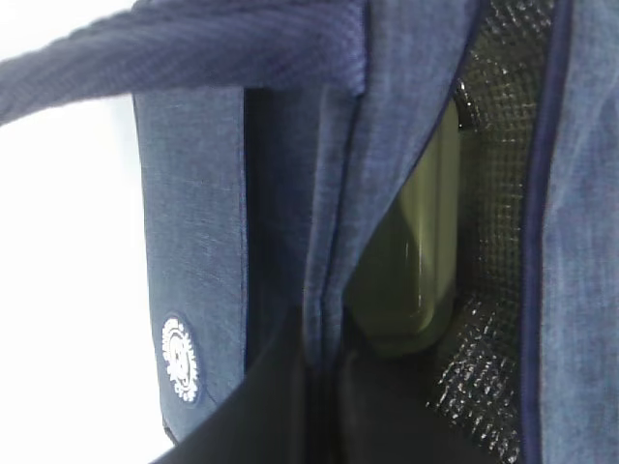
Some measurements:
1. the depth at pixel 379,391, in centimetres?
Approx. 7.9 centimetres
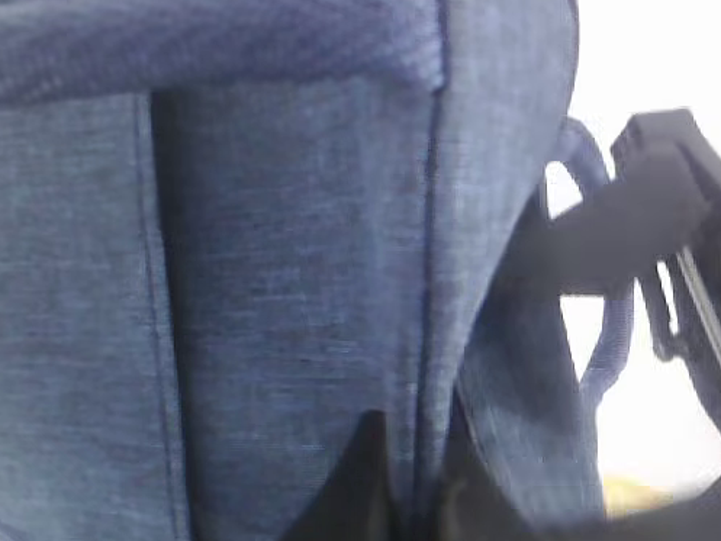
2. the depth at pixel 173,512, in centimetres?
Approx. 13.8 centimetres
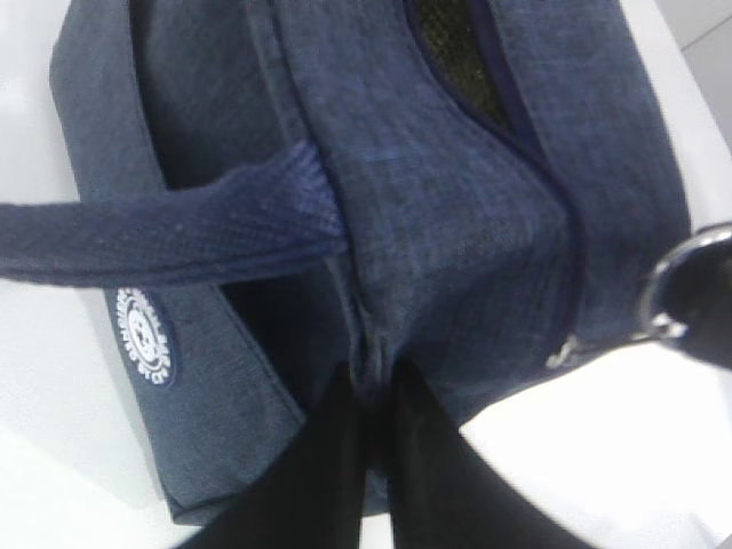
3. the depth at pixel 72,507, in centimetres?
Approx. 25.0 centimetres
